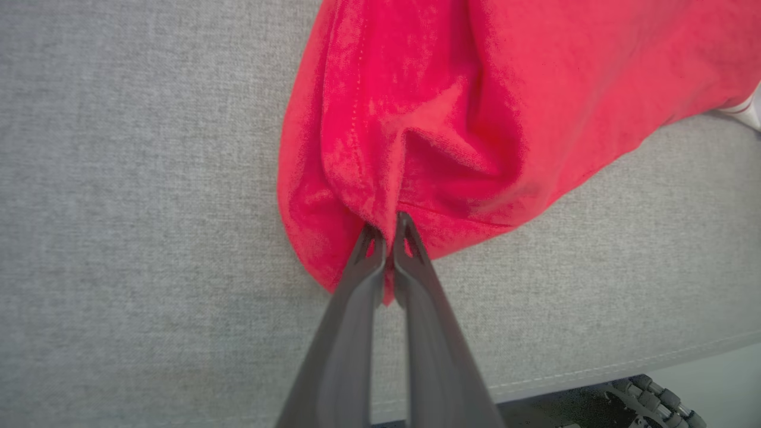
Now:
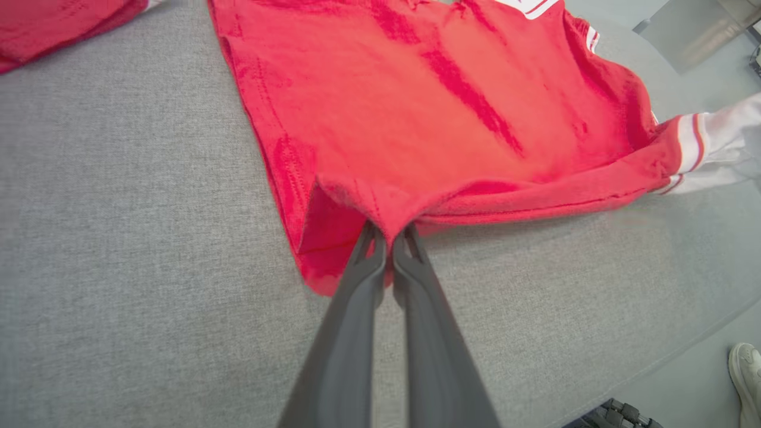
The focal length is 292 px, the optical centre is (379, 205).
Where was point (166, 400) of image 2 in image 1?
[135, 189]
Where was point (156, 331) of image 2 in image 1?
[136, 102]
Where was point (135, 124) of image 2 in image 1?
out of view
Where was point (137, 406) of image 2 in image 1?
[96, 187]
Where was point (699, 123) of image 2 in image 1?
out of view
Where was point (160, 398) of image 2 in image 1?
[127, 184]
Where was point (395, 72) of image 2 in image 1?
out of view
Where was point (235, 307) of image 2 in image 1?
[241, 99]
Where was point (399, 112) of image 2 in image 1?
out of view
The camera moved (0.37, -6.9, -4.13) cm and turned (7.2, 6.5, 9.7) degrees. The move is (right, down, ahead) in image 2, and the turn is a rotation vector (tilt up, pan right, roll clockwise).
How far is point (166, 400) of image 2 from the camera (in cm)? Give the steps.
Match in image 1: (135, 189)
Lens distortion: too large to triangulate
Estimated depth ≈ 12.9 cm
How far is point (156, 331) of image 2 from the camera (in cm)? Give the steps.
Match in image 1: (136, 102)
Lens distortion: too large to triangulate
Estimated depth ≈ 13.5 cm
